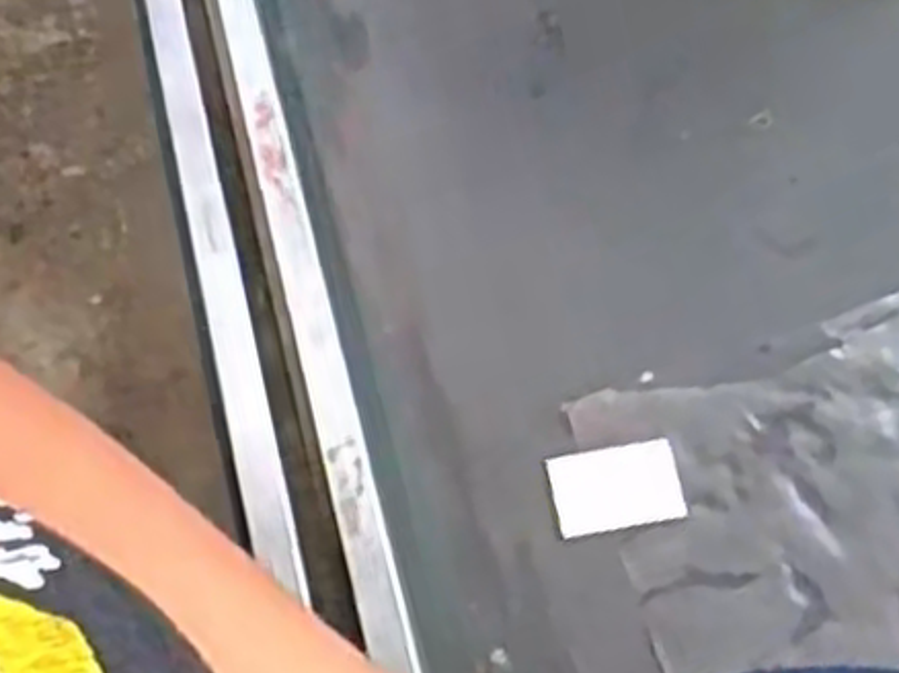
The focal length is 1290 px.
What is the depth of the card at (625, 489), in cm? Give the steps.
Endpoints: (552, 501), (679, 477)
Real span ~ 5.1 cm
Apparent span = sqrt((679 - 552)**2 + (501 - 477)**2) = 129 px
Depth = focal length * real span / apparent span = 1290 * 5.1 / 129 = 51.0 cm
